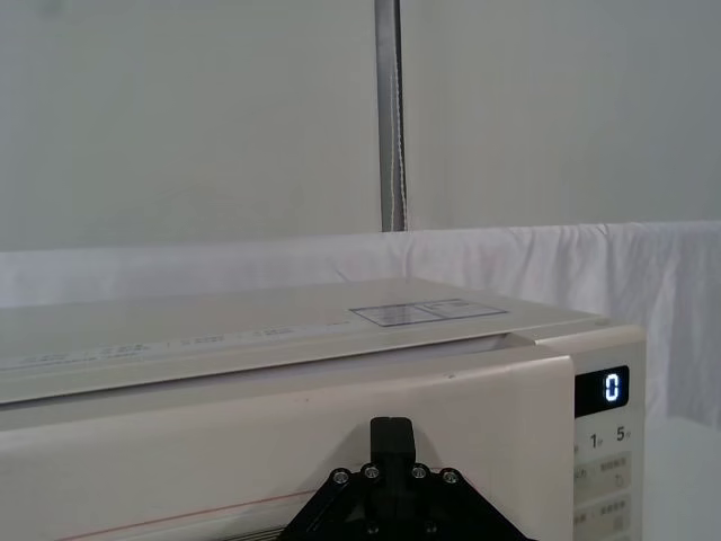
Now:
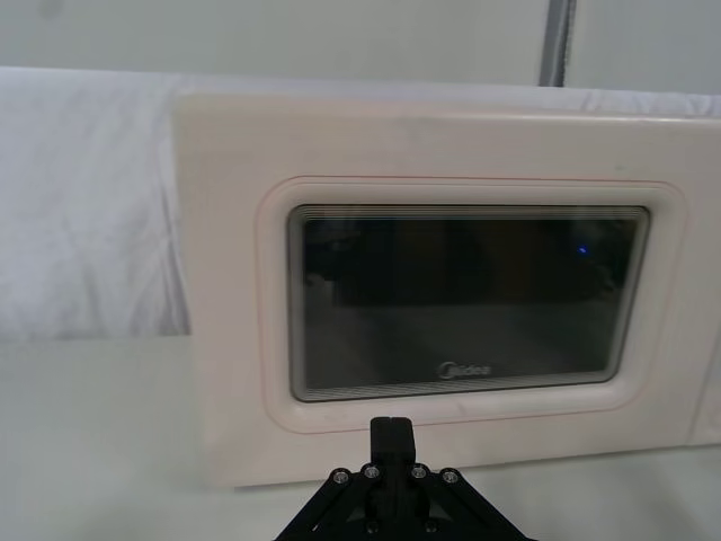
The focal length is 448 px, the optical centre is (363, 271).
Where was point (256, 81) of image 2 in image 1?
[14, 260]
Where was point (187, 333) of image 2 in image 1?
out of view
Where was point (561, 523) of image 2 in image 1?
out of view
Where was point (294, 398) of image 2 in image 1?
out of view
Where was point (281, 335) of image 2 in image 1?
out of view
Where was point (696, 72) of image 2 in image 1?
[523, 196]
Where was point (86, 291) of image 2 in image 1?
out of view
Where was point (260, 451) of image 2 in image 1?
out of view
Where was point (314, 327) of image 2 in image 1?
out of view
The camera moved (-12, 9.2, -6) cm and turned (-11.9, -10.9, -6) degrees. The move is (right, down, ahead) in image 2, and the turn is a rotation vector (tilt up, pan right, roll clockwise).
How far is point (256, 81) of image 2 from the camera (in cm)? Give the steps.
In image 1: (14, 260)
Lens distortion: small
With the camera's turn undone = (14, 260) rotated by (11.9, 10.9, 6) degrees = (133, 142)
Parallax in x = 133 - 256 = -123 px
Pixels from centre = 133 - 363 = -230 px
Depth = (focal length * move right - pixels from centre * move ahead) / parallax = (448 * (-12) - (-230) * (-6)) / (-123) = (-5376 - 1380) / (-123) = -6756 / (-123) = 54.9 cm
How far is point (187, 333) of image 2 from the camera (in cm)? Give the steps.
In image 1: out of view, so can't triangulate
Depth by eye ≈ 61.1 cm
